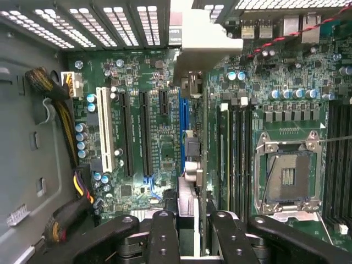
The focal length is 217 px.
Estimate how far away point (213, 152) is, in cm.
23.5
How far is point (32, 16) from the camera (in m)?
0.132
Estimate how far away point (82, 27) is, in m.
0.155
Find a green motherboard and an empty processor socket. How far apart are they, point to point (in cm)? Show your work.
Green motherboard: at (143, 71), depth ~ 22.3 cm
Empty processor socket: at (286, 176), depth ~ 24.4 cm
Difference in the image plane ~ 19.5 cm
Depth difference = 24.4 - 22.3 = 2.1 cm
Straight-line distance = sqrt(difference in the image plane**2 + depth difference**2) = sqrt(19.5**2 + 2.1**2) = 19.6 cm
